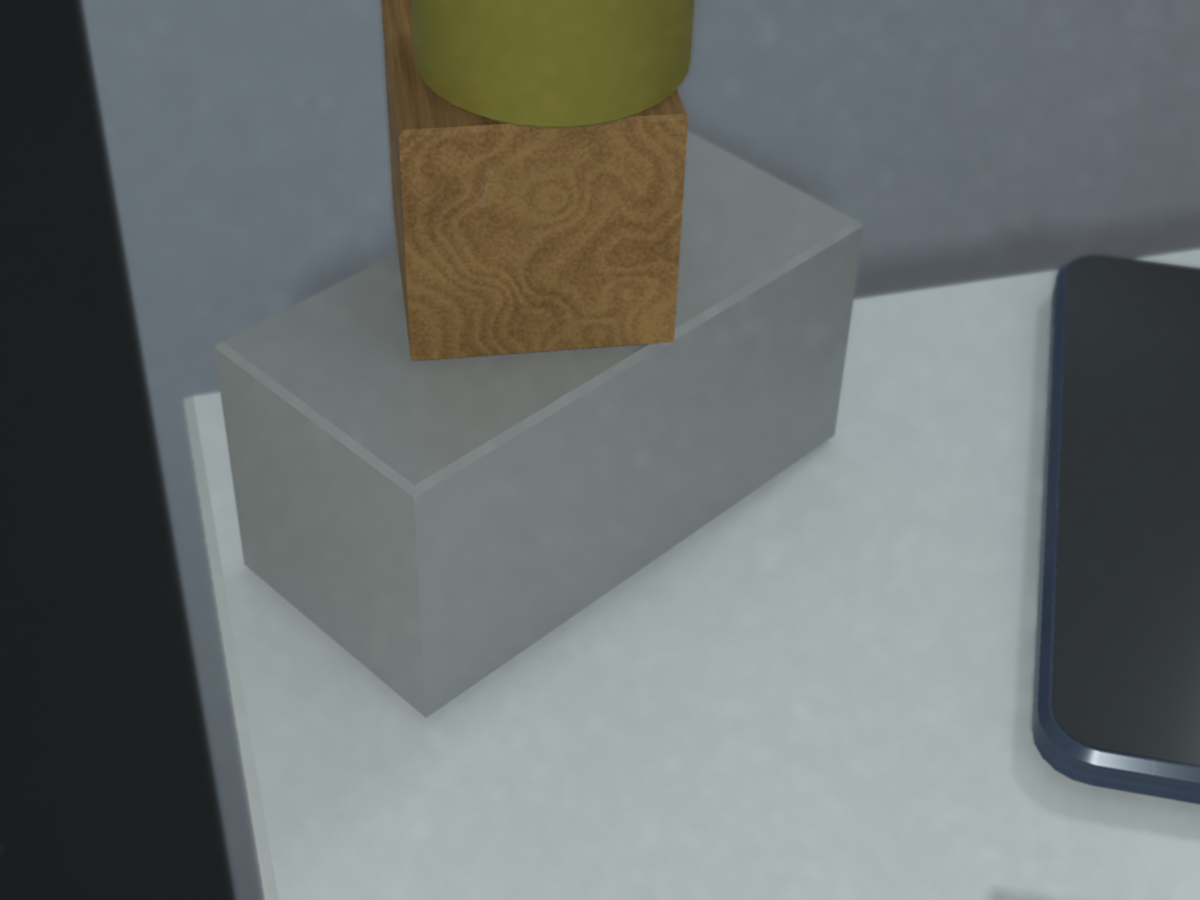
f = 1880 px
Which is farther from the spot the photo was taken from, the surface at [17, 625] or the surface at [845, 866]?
The surface at [17, 625].

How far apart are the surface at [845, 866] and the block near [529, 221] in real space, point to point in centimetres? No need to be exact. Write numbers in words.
Eleven centimetres.

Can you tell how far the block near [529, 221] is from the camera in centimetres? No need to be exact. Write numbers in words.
Twenty-eight centimetres.

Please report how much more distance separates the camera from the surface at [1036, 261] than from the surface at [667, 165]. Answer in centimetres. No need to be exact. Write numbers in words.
Forty-three centimetres.

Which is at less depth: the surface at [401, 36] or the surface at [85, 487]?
The surface at [401, 36].

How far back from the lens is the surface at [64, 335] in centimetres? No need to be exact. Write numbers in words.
One hundred thirty-six centimetres.

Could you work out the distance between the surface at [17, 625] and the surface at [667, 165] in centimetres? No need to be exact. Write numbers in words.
Ninety-five centimetres.

